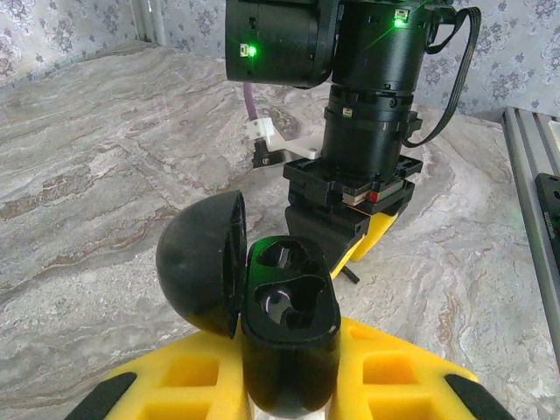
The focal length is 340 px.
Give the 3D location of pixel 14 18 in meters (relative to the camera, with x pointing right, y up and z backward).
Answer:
(-0.384, 0.279, -0.496)

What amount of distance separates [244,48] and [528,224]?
36.8 centimetres

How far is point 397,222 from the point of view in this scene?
364mm

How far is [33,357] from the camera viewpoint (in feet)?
0.771

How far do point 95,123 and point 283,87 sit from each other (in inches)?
11.48

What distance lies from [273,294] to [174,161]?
14.18 inches

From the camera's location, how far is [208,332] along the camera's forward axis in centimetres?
7.2

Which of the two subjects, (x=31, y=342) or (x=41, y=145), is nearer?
(x=31, y=342)

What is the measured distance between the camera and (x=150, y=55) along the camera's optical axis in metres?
0.625

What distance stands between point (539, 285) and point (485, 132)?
0.290m

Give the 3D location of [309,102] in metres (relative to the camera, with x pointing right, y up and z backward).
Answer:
(0.049, 0.170, -0.544)

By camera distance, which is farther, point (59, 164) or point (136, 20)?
point (136, 20)

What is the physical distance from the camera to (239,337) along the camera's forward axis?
75mm

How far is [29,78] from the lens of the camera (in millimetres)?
532

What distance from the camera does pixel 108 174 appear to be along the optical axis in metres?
0.379

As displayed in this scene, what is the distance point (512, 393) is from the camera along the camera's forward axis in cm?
24.6

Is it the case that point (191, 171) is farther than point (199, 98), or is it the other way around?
point (199, 98)
